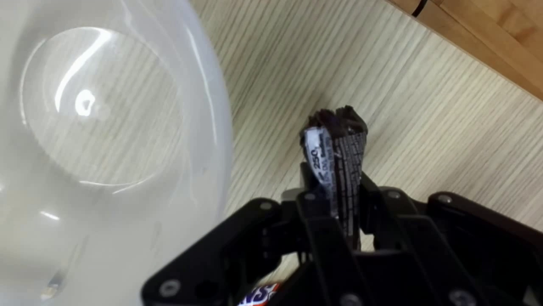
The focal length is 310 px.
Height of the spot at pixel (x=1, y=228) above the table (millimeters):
0
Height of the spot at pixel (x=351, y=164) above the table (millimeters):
66
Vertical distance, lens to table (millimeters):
202
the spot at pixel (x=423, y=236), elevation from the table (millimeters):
121
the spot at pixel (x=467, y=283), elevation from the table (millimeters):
139
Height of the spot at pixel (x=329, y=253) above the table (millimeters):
128
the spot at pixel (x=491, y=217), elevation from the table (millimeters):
102
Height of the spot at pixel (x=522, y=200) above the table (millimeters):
0
